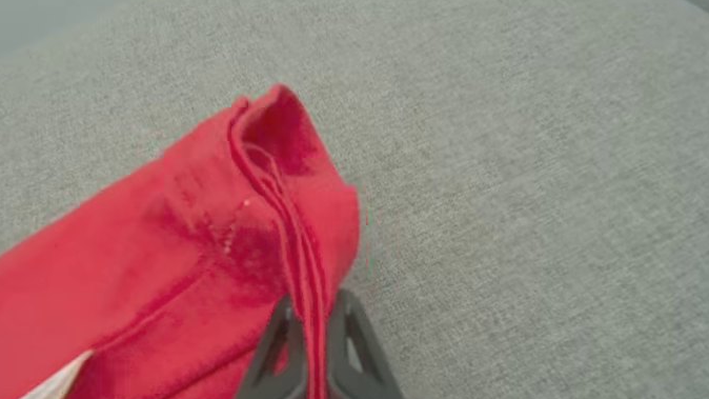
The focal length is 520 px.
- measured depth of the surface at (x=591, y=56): 0.23 m
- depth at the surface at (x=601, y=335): 0.15 m
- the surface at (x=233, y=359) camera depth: 0.13 m
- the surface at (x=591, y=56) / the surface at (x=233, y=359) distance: 0.19 m
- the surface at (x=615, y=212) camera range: 0.17 m
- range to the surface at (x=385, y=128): 0.21 m
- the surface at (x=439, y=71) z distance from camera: 0.23 m
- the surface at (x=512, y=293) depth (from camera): 0.16 m
